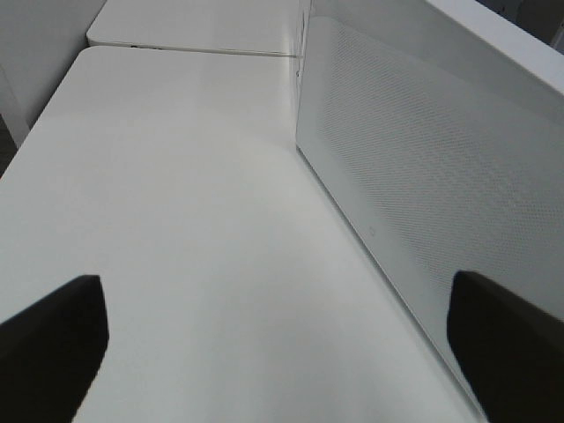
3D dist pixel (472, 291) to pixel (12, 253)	0.436 meters
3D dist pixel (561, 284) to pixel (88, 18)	0.738 meters
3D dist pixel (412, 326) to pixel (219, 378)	0.171 meters
